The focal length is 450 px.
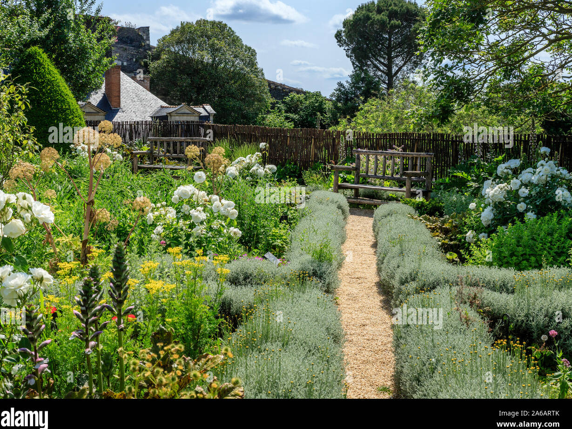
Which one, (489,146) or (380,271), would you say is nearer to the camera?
(380,271)

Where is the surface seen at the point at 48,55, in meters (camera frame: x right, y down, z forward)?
(-10.15, -6.80, 19.20)

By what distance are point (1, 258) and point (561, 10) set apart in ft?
28.2

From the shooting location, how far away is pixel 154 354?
6.59 feet

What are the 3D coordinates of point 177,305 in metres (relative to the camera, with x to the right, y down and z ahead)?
(-0.72, 0.60, 2.96)

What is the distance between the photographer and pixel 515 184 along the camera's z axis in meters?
6.27

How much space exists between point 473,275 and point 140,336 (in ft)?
10.5

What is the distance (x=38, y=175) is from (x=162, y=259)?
4.01m

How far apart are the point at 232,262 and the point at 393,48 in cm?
3373

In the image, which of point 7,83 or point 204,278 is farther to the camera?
point 7,83

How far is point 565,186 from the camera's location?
6.27 m

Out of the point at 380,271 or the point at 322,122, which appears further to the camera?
the point at 322,122

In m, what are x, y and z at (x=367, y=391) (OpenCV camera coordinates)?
(0.63, 1.36, 3.48)

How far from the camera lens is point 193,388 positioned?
2.40 meters

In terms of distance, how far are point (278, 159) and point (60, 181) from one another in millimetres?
7933

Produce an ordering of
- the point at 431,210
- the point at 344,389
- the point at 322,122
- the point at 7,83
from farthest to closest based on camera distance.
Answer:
the point at 322,122
the point at 431,210
the point at 7,83
the point at 344,389

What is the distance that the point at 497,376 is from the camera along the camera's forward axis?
2648 millimetres

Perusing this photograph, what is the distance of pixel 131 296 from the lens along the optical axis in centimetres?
339

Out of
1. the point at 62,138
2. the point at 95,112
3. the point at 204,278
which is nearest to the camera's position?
the point at 204,278

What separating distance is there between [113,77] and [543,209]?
22.1 metres

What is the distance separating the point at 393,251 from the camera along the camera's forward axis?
222 inches

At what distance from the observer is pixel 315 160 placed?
45.5ft

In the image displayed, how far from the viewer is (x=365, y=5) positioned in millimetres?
35233
